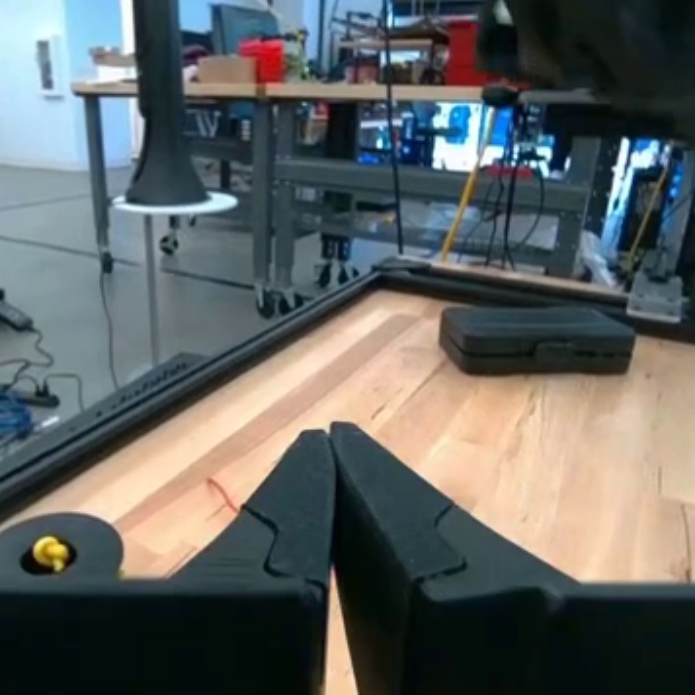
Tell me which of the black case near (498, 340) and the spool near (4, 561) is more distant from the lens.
the black case
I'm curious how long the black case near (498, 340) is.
0.17 meters
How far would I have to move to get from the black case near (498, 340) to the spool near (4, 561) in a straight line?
0.43 meters
